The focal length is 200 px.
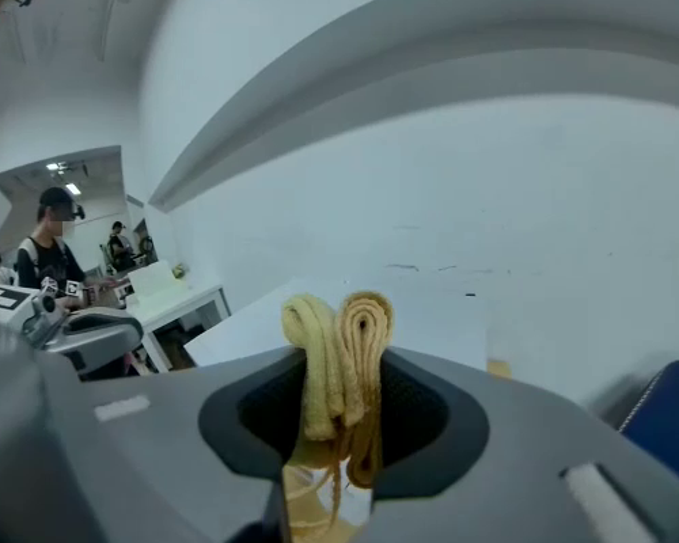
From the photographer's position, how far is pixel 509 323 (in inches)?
14.95

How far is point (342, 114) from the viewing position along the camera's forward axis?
422mm

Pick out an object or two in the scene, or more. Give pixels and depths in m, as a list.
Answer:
- cloth [338,356]: 0.097 m

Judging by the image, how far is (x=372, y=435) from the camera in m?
0.089

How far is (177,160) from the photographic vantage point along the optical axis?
2.455 feet

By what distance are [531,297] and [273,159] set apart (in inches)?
32.12

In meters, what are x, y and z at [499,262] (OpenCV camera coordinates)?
(0.328, -0.011, 0.355)

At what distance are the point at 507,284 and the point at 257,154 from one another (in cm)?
85.2

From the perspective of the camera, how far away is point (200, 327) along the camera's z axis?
211.8cm

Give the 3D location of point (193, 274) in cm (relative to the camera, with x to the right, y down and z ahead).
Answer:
(-123.5, 5.3, 154.8)

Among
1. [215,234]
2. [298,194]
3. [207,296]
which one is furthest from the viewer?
[207,296]

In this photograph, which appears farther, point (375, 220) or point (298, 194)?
point (298, 194)

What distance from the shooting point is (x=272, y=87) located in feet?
1.297

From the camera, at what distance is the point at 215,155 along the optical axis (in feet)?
2.685

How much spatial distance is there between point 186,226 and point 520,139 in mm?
1911

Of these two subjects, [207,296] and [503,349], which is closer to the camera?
[503,349]

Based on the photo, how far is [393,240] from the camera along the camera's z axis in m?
0.479

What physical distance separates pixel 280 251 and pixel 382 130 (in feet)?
1.765
